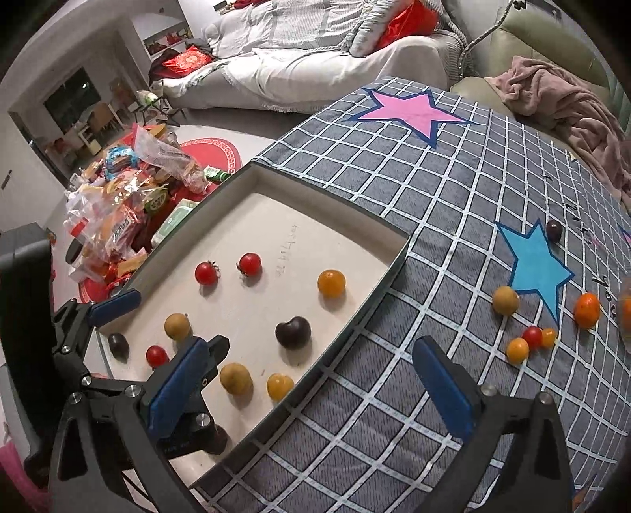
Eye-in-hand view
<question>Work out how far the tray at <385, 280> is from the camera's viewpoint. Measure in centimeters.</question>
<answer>Estimated at 18.4 cm.</answer>
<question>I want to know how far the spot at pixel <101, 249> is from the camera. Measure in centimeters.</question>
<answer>It's 46.6 cm away.</answer>
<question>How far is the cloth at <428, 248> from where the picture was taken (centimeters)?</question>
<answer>Close to 20.9 cm.</answer>
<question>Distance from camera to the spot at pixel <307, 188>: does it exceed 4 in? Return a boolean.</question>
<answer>true</answer>
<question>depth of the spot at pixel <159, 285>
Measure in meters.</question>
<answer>The camera is 0.243 m from the spot at pixel <159, 285>.</answer>
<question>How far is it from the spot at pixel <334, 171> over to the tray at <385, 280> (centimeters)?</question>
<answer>I'd say 16.2 cm.</answer>
